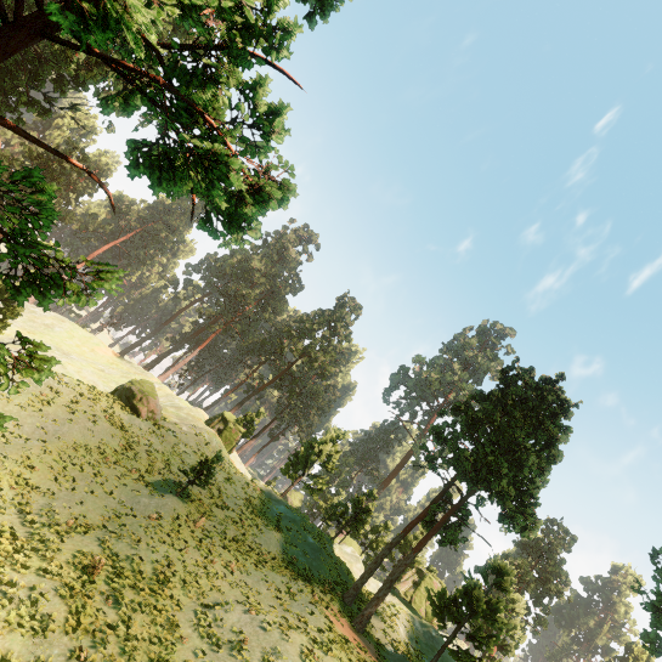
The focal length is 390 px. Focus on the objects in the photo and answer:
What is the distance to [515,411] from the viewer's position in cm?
2996

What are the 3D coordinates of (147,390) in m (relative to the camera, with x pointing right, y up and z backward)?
(-16.08, -5.31, -33.77)

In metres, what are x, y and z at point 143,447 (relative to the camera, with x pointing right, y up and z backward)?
(-14.08, -8.85, -28.72)

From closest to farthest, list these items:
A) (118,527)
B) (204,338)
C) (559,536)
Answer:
(118,527), (559,536), (204,338)

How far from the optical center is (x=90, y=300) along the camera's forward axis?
634cm

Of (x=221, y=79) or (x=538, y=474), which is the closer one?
(x=221, y=79)

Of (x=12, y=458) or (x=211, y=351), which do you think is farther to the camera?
(x=211, y=351)

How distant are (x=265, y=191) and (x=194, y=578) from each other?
1903 centimetres

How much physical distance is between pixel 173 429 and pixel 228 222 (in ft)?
102

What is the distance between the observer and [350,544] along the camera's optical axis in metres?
64.1

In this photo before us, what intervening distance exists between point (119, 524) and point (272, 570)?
9.70 meters

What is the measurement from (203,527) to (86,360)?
39.9 m

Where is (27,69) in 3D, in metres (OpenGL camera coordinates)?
(-25.77, 22.01, -34.33)

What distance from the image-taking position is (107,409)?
1127 inches

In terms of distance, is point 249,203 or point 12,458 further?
point 12,458

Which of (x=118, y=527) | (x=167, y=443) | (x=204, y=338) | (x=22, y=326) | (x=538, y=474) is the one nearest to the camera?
(x=118, y=527)

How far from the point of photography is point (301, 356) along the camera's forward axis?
206ft

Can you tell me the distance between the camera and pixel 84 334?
192 ft

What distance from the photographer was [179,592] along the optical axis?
660 inches

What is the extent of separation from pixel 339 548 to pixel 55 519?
2737cm

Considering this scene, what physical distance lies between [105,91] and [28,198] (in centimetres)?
3585

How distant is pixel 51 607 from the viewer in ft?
39.6

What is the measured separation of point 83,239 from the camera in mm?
67357
